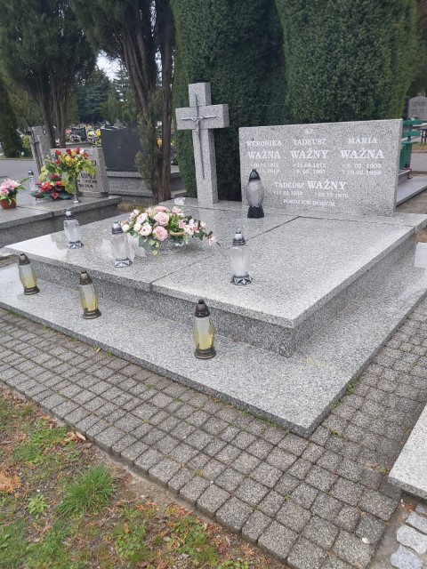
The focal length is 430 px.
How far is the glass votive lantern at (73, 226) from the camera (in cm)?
373.3
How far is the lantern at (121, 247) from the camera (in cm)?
314.7
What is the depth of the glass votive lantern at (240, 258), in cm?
263.5
